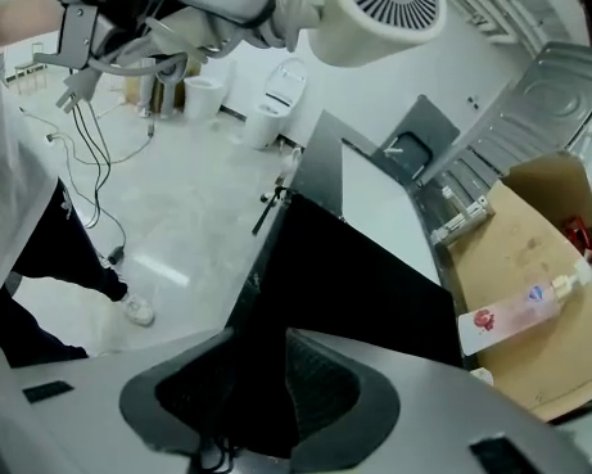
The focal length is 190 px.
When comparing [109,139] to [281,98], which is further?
[281,98]

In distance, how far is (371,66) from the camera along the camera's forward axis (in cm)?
160.4

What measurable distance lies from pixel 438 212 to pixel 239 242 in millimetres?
1154

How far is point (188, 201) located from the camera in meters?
1.171

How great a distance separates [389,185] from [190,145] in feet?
5.500

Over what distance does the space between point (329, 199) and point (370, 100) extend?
7.334 feet

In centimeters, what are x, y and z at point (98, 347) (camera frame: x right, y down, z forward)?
(-81.9, 49.0, 50.0)

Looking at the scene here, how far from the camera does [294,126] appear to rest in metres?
2.168

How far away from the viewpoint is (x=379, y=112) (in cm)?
189.3

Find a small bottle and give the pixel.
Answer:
[519,305]

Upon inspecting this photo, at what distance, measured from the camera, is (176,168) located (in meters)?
1.269

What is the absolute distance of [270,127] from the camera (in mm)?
1826

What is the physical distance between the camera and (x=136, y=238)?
85.0 cm

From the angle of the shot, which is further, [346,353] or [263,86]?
[263,86]

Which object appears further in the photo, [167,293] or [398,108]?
[398,108]

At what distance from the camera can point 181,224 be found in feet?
3.457

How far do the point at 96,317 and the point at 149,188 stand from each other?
0.878 meters

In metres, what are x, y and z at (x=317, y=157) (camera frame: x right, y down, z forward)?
(0.046, -0.158, 0.373)

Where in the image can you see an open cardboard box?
(546, 359)
